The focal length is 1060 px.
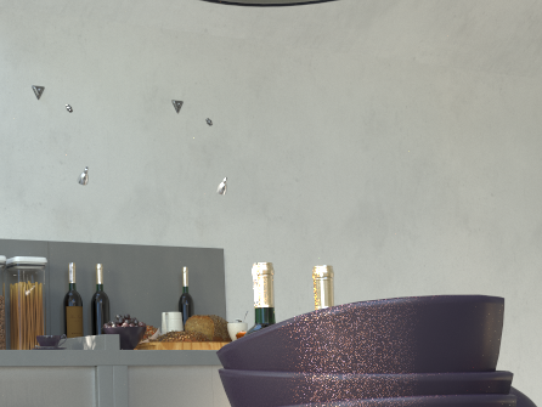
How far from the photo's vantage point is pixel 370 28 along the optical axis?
4.84 metres

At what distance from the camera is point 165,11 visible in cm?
431

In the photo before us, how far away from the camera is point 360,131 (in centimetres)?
484

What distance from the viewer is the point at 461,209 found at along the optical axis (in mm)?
5104

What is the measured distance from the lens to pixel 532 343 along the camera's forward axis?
5226 mm

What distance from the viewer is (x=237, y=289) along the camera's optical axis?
4.35m

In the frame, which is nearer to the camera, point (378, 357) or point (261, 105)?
point (378, 357)

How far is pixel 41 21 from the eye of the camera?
4045 millimetres

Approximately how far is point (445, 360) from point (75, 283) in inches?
128

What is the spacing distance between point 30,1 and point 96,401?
5.22ft

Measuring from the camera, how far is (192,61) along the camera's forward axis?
4.41m

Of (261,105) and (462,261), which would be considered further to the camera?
(462,261)

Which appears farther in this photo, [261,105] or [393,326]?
[261,105]

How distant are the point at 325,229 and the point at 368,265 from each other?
0.27 m

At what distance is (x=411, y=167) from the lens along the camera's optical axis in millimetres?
4977

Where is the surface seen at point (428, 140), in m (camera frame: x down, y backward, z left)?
(-0.27, -5.06, -0.68)

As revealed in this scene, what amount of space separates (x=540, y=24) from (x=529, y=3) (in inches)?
6.3

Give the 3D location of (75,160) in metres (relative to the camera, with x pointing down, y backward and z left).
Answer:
(-0.17, -4.03, 0.74)

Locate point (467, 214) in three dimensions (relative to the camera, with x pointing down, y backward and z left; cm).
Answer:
(6, -512, -86)

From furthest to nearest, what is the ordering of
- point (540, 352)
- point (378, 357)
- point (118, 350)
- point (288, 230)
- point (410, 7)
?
point (540, 352) → point (410, 7) → point (288, 230) → point (118, 350) → point (378, 357)

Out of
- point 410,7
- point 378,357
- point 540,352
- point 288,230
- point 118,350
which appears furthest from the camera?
point 540,352

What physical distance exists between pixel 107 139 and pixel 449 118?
5.73 ft

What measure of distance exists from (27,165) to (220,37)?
1058 millimetres
